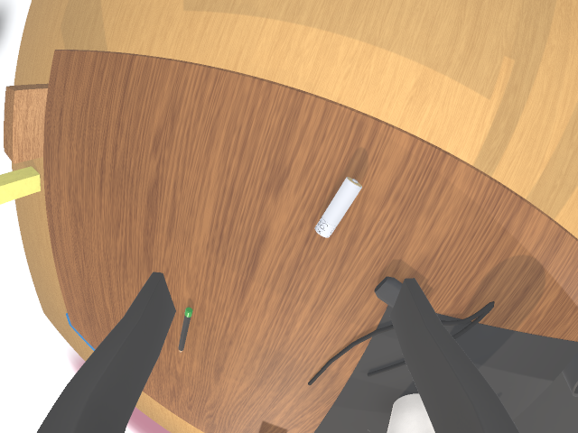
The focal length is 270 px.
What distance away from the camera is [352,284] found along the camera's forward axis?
0.232 meters

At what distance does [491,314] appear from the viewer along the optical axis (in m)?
0.195

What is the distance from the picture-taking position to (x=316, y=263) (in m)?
0.237

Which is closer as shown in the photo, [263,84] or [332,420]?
[263,84]

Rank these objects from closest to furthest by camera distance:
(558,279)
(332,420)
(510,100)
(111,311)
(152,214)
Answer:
(558,279)
(152,214)
(332,420)
(111,311)
(510,100)

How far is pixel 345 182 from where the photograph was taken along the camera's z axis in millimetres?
196

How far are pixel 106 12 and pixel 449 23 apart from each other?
80.05 inches

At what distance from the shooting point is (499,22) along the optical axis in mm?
625

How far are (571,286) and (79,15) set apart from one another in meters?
2.794

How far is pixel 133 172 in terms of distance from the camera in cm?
27.9

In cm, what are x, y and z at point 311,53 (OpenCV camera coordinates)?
(8.8, -65.0, 93.0)

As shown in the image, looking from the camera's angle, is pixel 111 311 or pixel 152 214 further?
pixel 111 311

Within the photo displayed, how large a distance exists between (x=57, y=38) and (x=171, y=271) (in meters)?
2.772

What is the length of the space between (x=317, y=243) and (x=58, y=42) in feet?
9.316

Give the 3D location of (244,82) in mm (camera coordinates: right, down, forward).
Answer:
(-38, -114, 207)

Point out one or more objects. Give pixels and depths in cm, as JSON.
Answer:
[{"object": "pencil", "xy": [185, 328], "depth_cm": 32.2}, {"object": "battery", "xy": [338, 207], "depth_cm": 20.1}]

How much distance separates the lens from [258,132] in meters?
0.217

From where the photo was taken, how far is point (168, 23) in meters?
1.058
